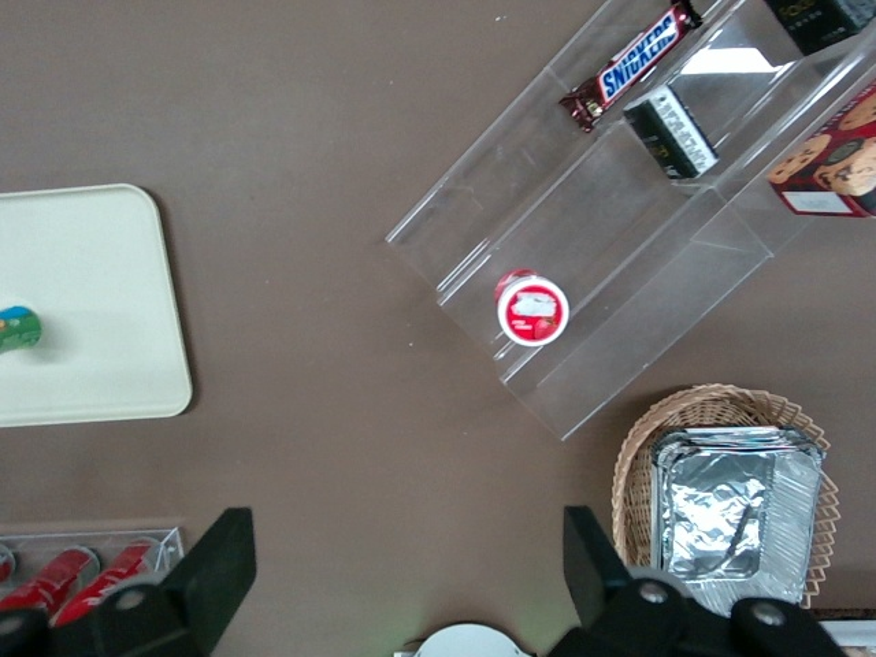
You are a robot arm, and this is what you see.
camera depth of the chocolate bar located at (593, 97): 49 centimeters
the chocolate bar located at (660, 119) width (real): 4 centimeters
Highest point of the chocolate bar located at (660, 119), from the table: 15 centimeters
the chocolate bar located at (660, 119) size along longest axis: 7 centimeters
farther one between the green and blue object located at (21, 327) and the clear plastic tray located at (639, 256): the green and blue object
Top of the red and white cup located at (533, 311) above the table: 17 centimeters
